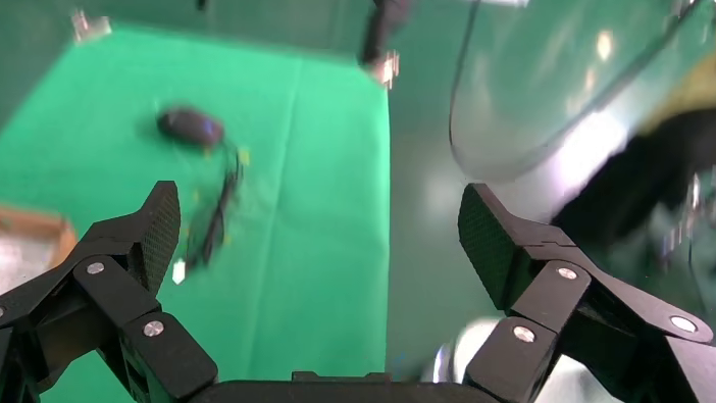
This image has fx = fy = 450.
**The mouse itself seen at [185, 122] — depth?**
26.1 in.

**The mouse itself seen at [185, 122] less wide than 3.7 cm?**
No.

